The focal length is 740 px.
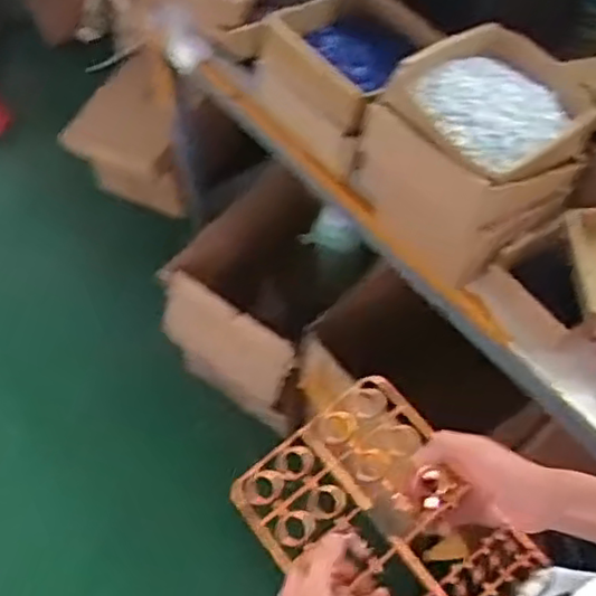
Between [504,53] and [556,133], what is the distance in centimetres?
12.6

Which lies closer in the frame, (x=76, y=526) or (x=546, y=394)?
(x=546, y=394)

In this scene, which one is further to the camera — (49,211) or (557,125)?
(49,211)

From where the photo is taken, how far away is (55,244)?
1.97m

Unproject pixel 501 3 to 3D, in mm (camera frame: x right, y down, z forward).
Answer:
(282, -408, 1028)

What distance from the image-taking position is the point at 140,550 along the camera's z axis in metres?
1.81

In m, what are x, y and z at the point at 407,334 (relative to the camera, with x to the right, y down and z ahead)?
(0.163, 0.055, 1.101)

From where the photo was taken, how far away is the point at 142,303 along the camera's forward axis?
6.597 feet

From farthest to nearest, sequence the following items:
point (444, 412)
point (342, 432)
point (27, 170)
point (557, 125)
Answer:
point (27, 170) → point (444, 412) → point (557, 125) → point (342, 432)

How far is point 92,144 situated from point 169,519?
94.4cm

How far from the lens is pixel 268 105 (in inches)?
42.77

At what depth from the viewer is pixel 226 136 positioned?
1626mm

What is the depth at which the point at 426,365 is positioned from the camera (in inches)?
43.88

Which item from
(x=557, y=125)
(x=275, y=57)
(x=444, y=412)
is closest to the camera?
(x=557, y=125)

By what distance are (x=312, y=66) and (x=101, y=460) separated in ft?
4.27

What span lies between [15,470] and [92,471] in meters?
0.19

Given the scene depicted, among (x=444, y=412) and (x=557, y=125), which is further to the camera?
(x=444, y=412)

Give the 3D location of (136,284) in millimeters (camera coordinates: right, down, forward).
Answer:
(-441, -37, 2018)

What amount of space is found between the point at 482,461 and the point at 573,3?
2.507 feet

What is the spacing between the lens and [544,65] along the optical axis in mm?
932

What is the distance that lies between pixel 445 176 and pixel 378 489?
407 mm

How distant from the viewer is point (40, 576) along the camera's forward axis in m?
1.73

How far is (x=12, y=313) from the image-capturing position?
198.2 cm
